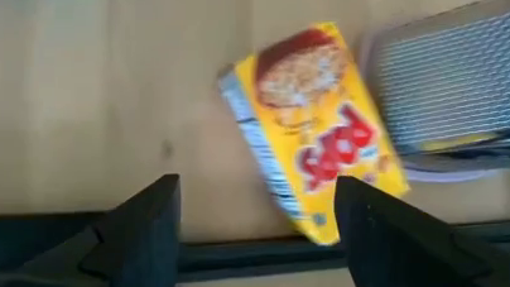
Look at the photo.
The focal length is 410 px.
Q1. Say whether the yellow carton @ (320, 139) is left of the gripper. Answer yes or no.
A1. no

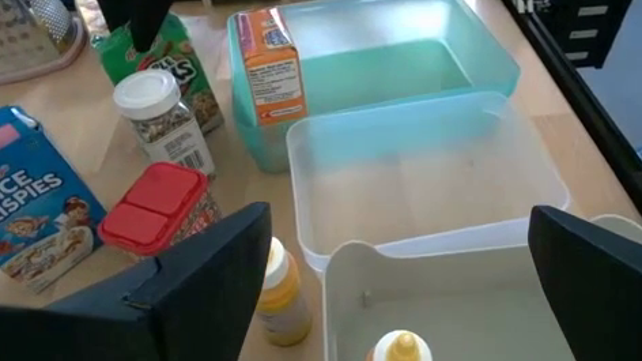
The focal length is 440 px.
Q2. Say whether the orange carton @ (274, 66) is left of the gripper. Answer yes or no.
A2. yes

